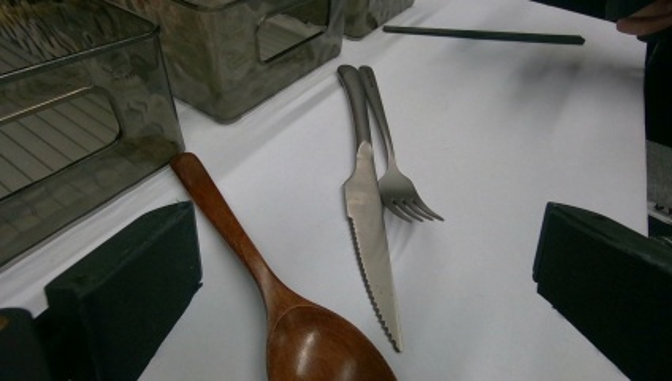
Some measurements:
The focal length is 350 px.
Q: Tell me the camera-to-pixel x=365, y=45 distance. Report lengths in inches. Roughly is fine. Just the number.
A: 13
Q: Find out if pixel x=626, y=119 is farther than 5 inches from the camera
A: yes
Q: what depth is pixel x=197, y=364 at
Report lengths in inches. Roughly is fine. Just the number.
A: 5
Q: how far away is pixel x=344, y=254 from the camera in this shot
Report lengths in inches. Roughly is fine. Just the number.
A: 7
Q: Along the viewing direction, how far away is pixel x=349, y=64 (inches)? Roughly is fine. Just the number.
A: 12
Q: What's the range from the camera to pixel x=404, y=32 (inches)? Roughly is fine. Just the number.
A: 15
